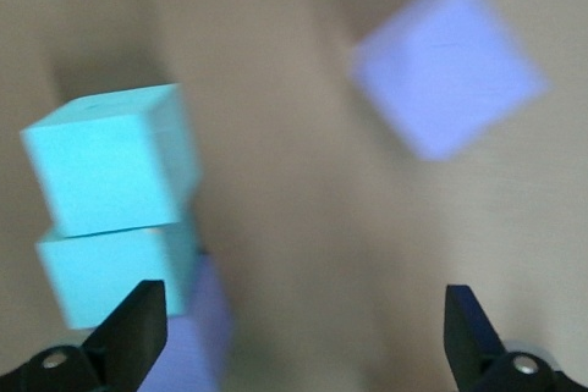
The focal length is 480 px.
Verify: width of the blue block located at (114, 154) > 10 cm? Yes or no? No
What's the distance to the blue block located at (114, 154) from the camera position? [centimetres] 23.6
